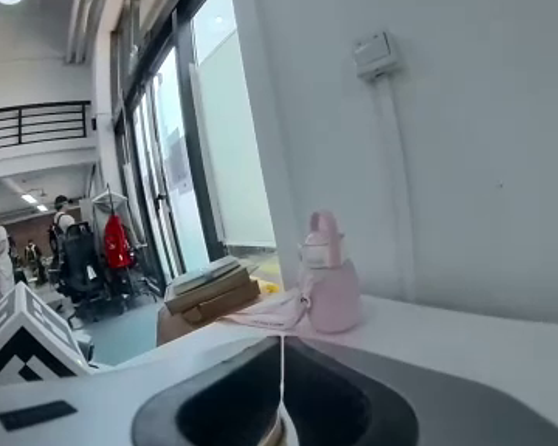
What's the distance to the spot at pixel (93,130) from the camera position in centimetres? about 303.8 cm
Which is at a greater distance from the camera, the spot at pixel (343,44) or the spot at pixel (109,349)? the spot at pixel (109,349)
Which is at less depth: the spot at pixel (253,282) or the spot at pixel (216,344)? the spot at pixel (216,344)
How much farther than the spot at pixel (386,61) is the spot at pixel (276,161) from the camera in centimetres? about 24.6 cm
What's the straight distance from the spot at pixel (386,61) over to the spot at pixel (216,344) in centimetres? about 62.4 cm
